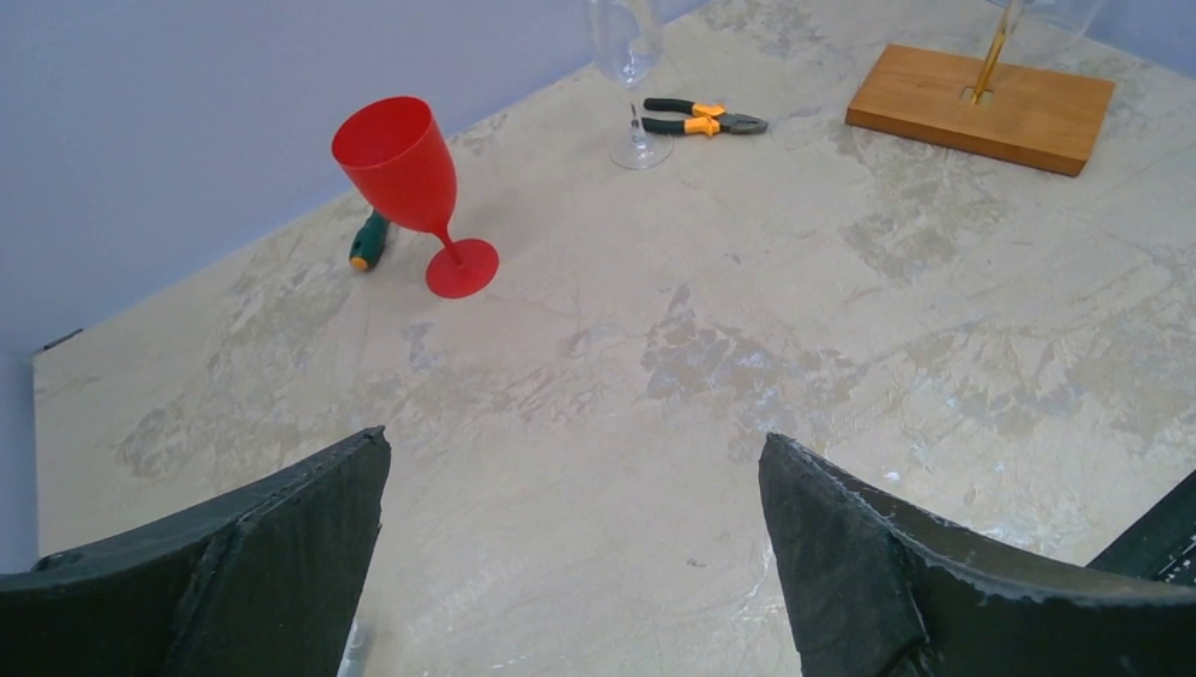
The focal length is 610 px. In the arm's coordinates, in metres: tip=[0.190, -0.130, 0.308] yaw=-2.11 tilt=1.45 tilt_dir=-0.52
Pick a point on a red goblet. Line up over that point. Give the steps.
Red goblet: pixel (401, 130)
Going straight down, the gripper lands at: (674, 641)
Error right in the image ≈ -0.187 m
Error up in the image ≈ 0.363 m
Image right, in the arm's axes = (cos(yaw), sin(yaw)) = (cos(-2.11), sin(-2.11)) = (-0.513, -0.858)
Image up, in the arm's axes = (-sin(yaw), cos(yaw)) = (0.858, -0.513)
Move = error right × image right + error up × image up = -0.187 × (-0.513, -0.858) + 0.363 × (0.858, -0.513) = (0.407, -0.026) m
New position = tip + move = (0.190, -0.130) + (0.407, -0.026) = (0.597, -0.156) m
Length of the move = √(0.407² + (-0.026)²) = 0.408 m
Lined up already (within 0.02 m)? 0.408 ≥ 0.02, so no
